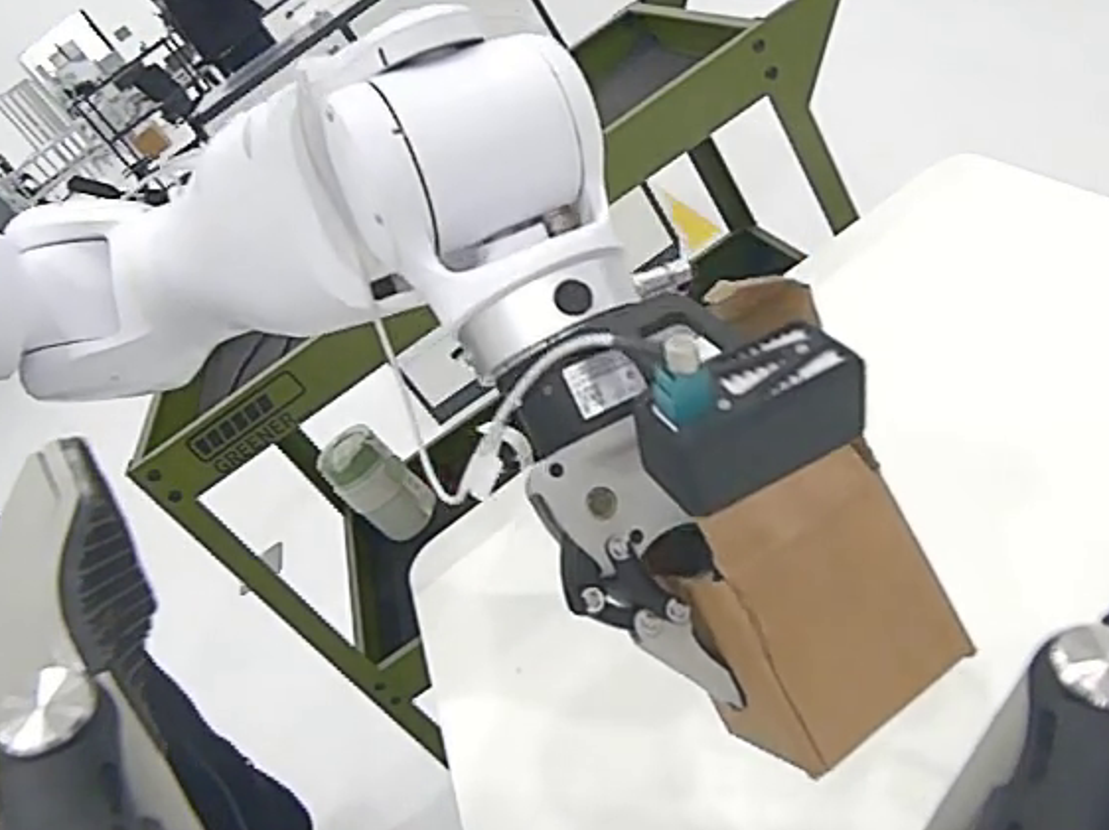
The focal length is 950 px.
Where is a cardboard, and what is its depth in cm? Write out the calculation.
Location: (821, 598)
Endpoints: (728, 664), (926, 559)
Size in the image = √((926 − 728)² + (664 − 559)²) = 224 px
Actual size ≈ 8.7 cm
Depth = focal length × actual size ÷ size in the image = 950 × 8.7 ÷ 224 = 36.9 cm
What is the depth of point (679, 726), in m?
0.541
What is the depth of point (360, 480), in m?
1.108
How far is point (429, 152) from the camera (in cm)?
35.5
